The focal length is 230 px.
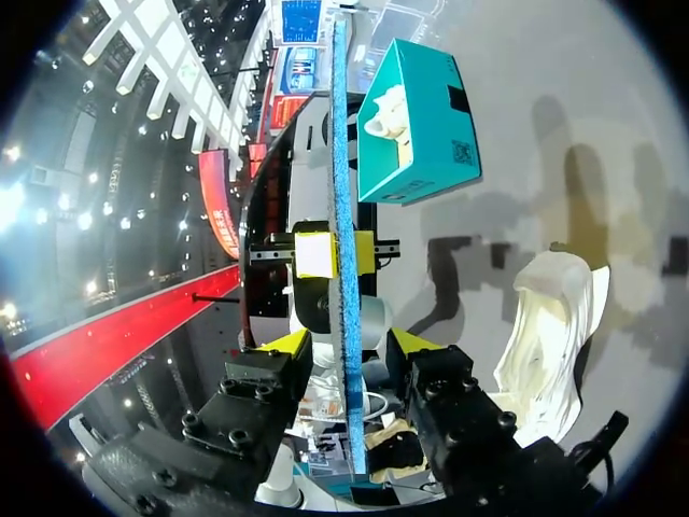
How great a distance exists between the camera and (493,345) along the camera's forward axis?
0.301m

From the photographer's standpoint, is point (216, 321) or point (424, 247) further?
point (216, 321)

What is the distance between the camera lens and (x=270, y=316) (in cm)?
260.9

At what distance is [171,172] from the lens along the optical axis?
451.4 centimetres

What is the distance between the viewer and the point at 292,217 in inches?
100.32

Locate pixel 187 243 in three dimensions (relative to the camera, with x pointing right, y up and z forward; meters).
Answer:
(-4.624, 0.112, 5.369)

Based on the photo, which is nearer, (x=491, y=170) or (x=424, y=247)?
(x=491, y=170)

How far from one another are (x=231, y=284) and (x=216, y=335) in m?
1.711

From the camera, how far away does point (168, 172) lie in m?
4.400

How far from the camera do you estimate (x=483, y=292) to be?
1.120 feet

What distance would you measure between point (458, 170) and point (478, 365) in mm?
348

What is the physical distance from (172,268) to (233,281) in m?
2.086

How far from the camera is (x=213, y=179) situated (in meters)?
5.638

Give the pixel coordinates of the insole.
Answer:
(342, 162)

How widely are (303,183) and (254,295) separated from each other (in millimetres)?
1468

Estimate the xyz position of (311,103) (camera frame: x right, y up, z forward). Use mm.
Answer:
(-486, 1858, 2505)

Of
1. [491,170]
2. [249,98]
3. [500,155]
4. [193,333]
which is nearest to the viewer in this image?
[500,155]

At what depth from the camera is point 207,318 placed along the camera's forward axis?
5.569 metres
